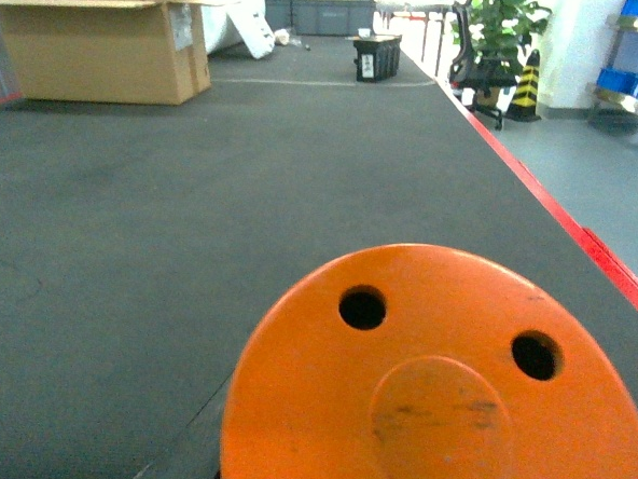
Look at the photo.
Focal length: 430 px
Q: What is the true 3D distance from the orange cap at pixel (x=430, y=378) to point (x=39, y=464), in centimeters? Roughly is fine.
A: ~35 cm
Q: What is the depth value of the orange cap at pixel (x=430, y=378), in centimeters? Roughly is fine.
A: ~7 cm
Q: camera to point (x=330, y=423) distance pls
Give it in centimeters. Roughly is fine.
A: ~7 cm
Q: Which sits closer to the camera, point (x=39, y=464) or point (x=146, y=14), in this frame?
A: Point (x=39, y=464)
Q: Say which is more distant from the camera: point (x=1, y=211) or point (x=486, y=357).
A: Point (x=1, y=211)
